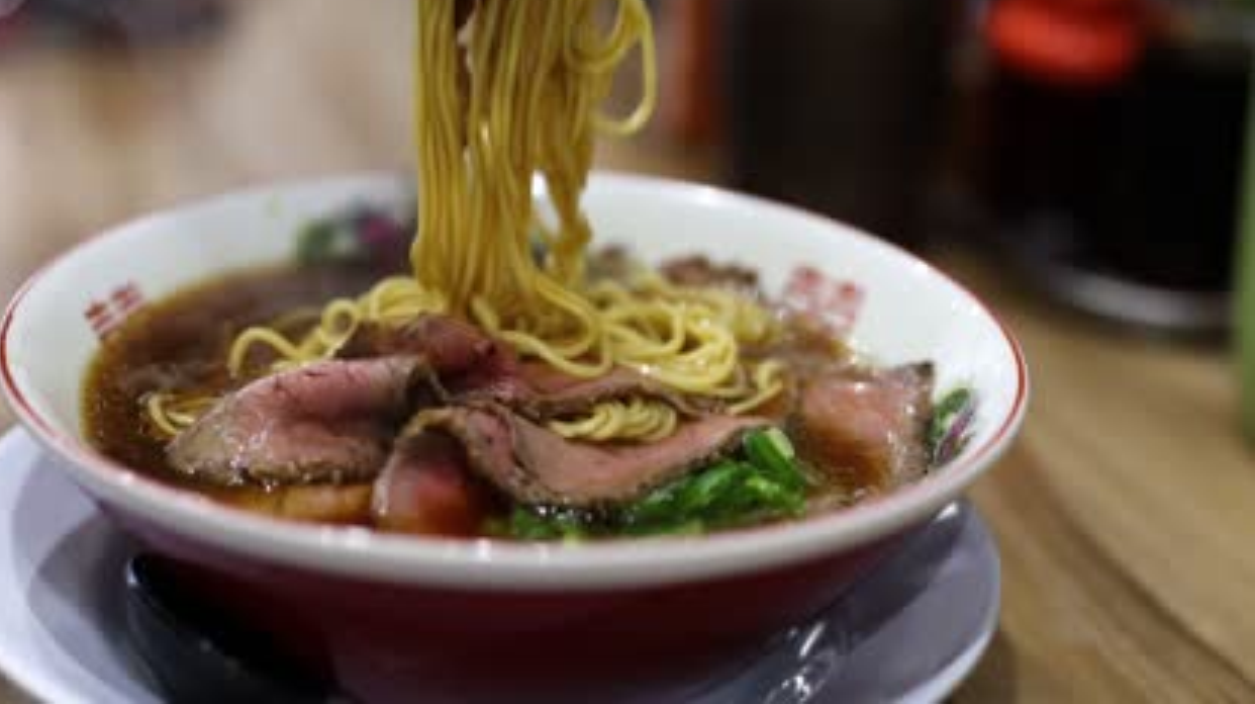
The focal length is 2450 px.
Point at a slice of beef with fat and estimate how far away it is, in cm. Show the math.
Location: (307, 423)
Edge pixels: (168, 459), (438, 389)
Span in pixels = √((438 - 168)² + (459 - 389)²) = 279 px
Real span ≈ 6.0 cm
Depth = focal length · real span / span in pixels = 2450 · 6.0 / 279 = 52.7 cm
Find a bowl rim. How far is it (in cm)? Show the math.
Location: (495, 553)
Edge pixels: (40, 444), (977, 471)
Span in pixels = √((977 - 40)² + (471 - 444)²) = 937 px
Real span ≈ 17.2 cm
Depth = focal length · real span / span in pixels = 2450 · 17.2 / 937 = 45.0 cm
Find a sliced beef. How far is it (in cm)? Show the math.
Location: (574, 459)
Edge pixels: (407, 435), (765, 423)
Span in pixels = √((765 - 407)² + (435 - 423)²) = 358 px
Real span ≈ 7.6 cm
Depth = focal length · real span / span in pixels = 2450 · 7.6 / 358 = 52.0 cm
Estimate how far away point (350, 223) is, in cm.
64.1
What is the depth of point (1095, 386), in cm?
74.9
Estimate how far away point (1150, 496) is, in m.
0.669
